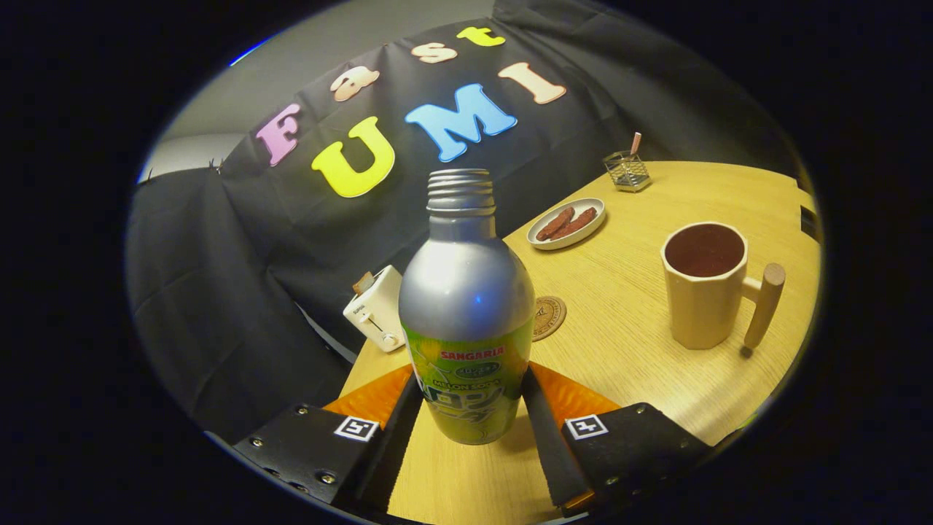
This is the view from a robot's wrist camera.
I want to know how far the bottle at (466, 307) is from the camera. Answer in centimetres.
About 8.3 centimetres.
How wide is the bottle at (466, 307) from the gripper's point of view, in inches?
About 2.2 inches.
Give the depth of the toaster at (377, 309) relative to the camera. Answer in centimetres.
About 43.5 centimetres.
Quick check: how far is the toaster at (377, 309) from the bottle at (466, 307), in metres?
About 0.404 metres.
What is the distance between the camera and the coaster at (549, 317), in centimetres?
About 31.2 centimetres.
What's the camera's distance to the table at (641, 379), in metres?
About 0.158 metres.
